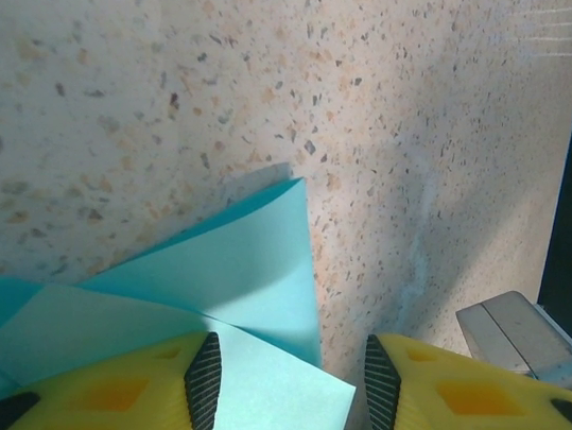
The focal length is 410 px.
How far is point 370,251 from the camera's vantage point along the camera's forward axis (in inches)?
6.08

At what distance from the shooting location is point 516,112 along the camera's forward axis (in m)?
0.272

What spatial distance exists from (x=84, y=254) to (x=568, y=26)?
417 millimetres

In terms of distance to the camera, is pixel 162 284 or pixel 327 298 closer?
pixel 162 284

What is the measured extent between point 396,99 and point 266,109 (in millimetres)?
65

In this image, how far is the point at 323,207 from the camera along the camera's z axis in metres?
0.124

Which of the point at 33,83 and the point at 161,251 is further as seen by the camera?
the point at 161,251

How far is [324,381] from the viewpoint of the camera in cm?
14.7

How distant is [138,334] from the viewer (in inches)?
3.17

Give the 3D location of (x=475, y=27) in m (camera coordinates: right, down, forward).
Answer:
(0.087, -0.086, 0.185)

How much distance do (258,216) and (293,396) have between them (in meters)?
0.067

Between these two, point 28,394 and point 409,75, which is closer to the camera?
point 28,394

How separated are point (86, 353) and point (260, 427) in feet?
0.229

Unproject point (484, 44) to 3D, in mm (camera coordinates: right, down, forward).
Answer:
(97, -84, 198)

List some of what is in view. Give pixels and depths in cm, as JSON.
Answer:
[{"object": "paper", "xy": [256, 264], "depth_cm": 10.6}]

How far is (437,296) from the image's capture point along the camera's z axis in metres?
0.228

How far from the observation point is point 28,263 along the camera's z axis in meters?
0.066

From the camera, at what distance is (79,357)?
73 millimetres
